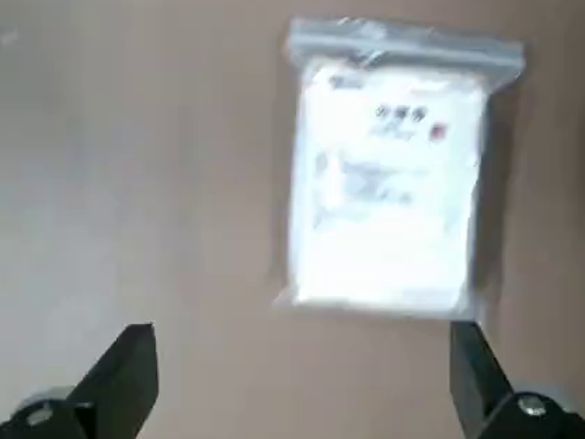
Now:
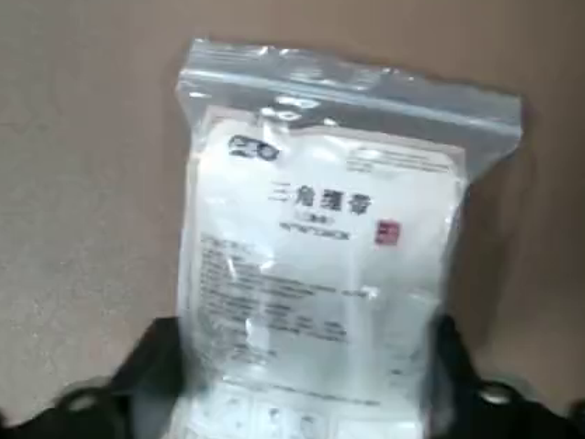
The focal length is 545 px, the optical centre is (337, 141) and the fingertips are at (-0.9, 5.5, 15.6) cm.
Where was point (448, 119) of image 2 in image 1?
[474, 58]
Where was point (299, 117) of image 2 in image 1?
[373, 60]
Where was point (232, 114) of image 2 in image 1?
[329, 61]
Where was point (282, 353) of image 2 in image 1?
[371, 216]
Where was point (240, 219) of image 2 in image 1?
[338, 130]
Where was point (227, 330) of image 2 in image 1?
[333, 204]
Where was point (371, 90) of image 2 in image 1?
[420, 41]
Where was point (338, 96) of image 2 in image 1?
[399, 46]
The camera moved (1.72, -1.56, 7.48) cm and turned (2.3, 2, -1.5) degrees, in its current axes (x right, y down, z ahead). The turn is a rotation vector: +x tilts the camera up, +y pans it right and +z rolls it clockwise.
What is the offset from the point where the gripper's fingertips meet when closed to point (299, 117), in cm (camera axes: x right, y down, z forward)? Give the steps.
Match in image 1: (373, 60)
Lens distortion: small
Corrected for the turn = (373, 60) rotated by (-2.3, -2, 1.5) degrees = (356, 83)
Disparity in x = 356 - 299 = 57 px
Pixels from centre = 356 - 337 = 19 px
Depth = (focal length * move right - pixels from centre * move ahead) / disparity = (545 * 1.72 - 19 * 7.48) / 57 = (937.4 - 142.12) / 57 = 795.28 / 57 = 14.0 cm
Right of the camera = (x - centre x) * depth / focal length = (299 - 337) * 14.0 / 545 = -1.0 cm
Down from the camera = (y - centre y) * depth / focal length = (117 - 141) * 14.0 / 545 = -0.6 cm
From the fingertips = (right, down, depth) - fingertips = (-1.0, -0.6, 14.0) - (-0.9, 5.5, 15.6) = (-0.1, -6.1, -1.6) cm
Between the fingers? no
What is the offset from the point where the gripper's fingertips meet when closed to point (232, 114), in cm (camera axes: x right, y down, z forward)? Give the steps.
Match in image 1: (329, 61)
Lens distortion: small
Corrected for the turn = (329, 61) rotated by (-2.3, -2, 1.5) degrees = (312, 83)
Disparity in x = 312 - 232 = 80 px
Pixels from centre = 312 - 337 = -25 px
Depth = (focal length * move right - pixels from centre * move ahead) / disparity = (545 * 1.72 - (-25) * 7.48) / 80 = (937.4 - (-187)) / 80 = 1124.4 / 80 = 14.1 cm
Right of the camera = (x - centre x) * depth / focal length = (232 - 337) * 14.1 / 545 = -2.7 cm
Down from the camera = (y - centre y) * depth / focal length = (114 - 141) * 14.1 / 545 = -0.7 cm
From the fingertips = (right, down, depth) - fingertips = (-2.7, -0.7, 14.1) - (-0.9, 5.5, 15.6) = (-1.8, -6.2, -1.5) cm
Between the fingers? no
